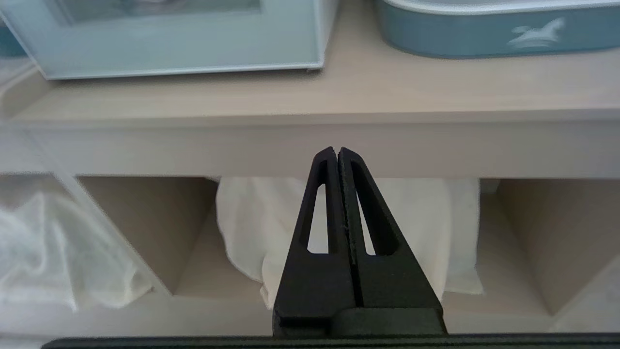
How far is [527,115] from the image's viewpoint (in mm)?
316

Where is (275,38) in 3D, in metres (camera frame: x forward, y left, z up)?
(0.363, 0.040, 0.157)

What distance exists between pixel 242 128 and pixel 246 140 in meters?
0.019

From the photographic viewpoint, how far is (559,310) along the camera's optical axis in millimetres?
609

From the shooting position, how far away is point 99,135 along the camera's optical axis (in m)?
0.390

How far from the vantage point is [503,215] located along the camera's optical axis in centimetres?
79.6

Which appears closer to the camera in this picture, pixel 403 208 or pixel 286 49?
pixel 286 49

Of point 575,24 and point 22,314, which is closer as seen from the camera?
point 575,24

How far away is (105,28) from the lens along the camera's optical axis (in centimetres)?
38.3

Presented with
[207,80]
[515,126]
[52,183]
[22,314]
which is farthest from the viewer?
[22,314]

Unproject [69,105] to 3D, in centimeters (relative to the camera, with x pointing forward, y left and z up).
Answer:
(39.3, 30.1, 8.6)

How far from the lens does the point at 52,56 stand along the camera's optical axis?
1.368ft

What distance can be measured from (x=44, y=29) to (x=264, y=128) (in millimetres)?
310

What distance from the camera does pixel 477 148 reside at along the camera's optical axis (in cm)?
35.3

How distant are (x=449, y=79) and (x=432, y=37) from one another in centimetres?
6.8

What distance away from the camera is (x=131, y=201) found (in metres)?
0.589

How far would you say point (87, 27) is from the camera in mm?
383

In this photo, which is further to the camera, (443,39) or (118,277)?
(118,277)

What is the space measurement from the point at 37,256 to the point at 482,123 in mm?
984

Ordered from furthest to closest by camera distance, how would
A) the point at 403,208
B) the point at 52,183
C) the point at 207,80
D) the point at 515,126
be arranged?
the point at 52,183 → the point at 403,208 → the point at 207,80 → the point at 515,126

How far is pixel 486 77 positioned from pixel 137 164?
452 mm

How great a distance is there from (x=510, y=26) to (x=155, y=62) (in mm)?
438

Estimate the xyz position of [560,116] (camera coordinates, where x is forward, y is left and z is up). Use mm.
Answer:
(313, -252, 59)
